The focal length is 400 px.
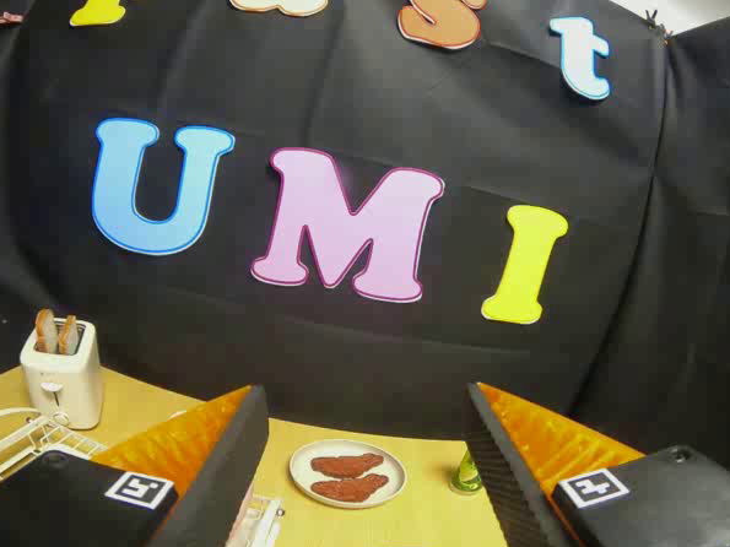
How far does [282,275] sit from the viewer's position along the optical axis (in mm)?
779

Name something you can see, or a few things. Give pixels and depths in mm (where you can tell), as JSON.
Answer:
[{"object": "white wire dish rack", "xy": [3, 443]}, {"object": "round white plate", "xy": [346, 472], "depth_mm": 603}, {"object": "white toaster", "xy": [63, 375], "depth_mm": 468}]

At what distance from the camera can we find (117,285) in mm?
753

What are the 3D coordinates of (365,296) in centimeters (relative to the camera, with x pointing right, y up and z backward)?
(0.0, -5.3, -80.3)

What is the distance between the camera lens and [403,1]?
67.6 centimetres

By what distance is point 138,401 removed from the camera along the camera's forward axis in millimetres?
674

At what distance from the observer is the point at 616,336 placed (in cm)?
87.4

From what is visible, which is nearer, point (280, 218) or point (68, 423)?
point (68, 423)

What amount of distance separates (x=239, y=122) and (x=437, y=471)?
0.852 meters

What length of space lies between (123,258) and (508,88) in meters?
0.925

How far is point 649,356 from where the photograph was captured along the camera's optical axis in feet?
2.562

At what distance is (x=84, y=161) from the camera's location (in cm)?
68.6

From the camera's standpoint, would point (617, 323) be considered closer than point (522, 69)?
No

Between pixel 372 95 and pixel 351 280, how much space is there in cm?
42.5

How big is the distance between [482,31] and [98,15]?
3.047 ft

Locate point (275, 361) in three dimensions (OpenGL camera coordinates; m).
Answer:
(-0.187, -0.213, -0.813)

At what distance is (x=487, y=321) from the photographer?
841 millimetres
